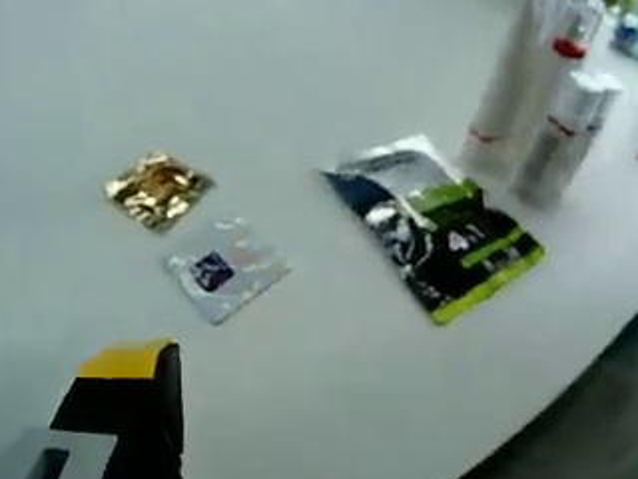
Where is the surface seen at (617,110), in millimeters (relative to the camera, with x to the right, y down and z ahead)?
(461, -189, 517)

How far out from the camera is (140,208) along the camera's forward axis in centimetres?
28.5

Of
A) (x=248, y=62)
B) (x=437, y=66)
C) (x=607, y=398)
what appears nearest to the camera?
(x=607, y=398)

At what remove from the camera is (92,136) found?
32.3 centimetres

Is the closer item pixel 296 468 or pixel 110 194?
pixel 296 468

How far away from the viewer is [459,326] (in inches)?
10.07

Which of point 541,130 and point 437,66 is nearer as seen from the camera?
point 541,130

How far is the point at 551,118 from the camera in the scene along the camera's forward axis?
28.3 cm

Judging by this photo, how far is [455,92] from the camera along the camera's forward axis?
45.4 cm

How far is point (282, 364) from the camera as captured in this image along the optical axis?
0.229 metres

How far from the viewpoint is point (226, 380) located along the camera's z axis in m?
0.219

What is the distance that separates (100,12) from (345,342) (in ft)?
1.803

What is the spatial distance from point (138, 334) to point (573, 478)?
10.36 inches

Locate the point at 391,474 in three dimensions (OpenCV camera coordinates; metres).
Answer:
(0.030, 0.123, 0.194)

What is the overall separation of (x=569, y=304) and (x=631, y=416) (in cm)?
10.0

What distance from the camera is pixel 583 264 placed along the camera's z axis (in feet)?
0.978

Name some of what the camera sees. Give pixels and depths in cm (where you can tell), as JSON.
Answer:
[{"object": "shorter pump bottle", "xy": [569, 134], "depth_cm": 27.6}, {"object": "gold sachet", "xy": [158, 190], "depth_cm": 29.8}, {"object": "small clear sachet", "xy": [228, 270]}, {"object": "white table", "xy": [128, 94], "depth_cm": 36.7}, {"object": "tall white tube", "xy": [513, 96], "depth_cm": 30.4}]

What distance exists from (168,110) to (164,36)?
16.3 cm
